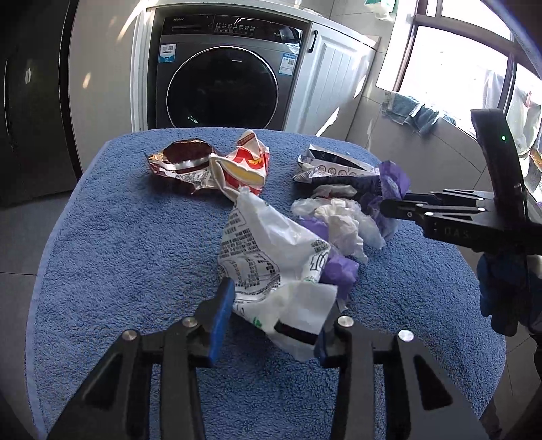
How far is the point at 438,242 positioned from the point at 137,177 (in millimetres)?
448

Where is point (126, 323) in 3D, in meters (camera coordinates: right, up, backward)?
(-0.098, -0.066, -0.109)

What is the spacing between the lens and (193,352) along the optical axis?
0.064 metres

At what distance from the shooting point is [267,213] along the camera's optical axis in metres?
0.123

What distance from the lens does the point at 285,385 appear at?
0.343 feet

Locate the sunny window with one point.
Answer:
(454, 64)

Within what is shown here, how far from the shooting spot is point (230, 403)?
9.1 cm

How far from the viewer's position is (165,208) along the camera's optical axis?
0.632 feet

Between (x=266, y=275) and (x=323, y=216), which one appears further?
(x=323, y=216)

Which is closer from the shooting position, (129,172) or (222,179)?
(222,179)

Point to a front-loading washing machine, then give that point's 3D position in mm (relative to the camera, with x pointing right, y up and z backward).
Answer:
(220, 74), at (-188, 607, -646)

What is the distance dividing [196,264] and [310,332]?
0.109 metres

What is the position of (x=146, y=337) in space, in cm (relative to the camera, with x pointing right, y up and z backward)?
(-5.1, -4.6, -6.8)

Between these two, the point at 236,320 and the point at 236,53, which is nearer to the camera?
the point at 236,320

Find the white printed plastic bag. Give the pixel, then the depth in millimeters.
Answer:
[271, 250], 119 millimeters

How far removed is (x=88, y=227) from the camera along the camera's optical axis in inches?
5.97

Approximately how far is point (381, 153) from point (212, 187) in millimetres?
950

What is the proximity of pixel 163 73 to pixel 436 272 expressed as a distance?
0.996 meters

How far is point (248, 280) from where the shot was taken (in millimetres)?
123

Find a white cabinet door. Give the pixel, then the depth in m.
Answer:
[334,78], 0.794 m

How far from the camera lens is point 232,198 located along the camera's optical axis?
205 mm
